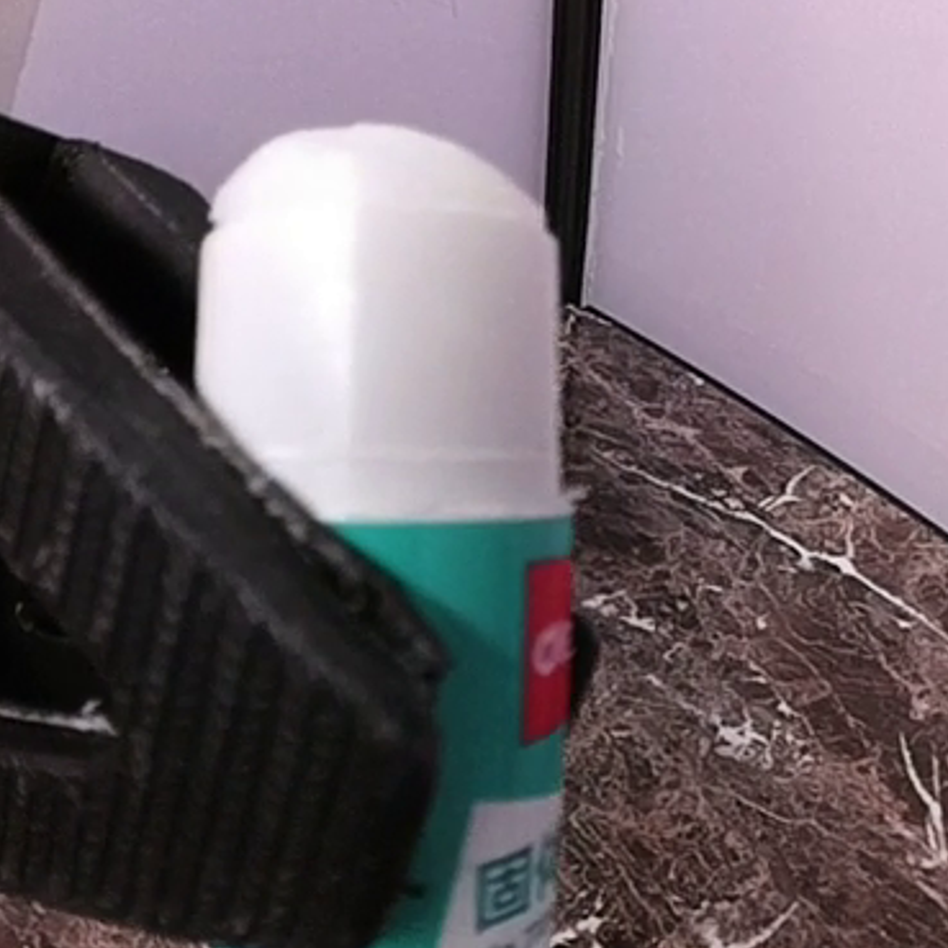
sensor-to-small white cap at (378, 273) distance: 43 millimetres.
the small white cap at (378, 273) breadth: 20 millimetres.
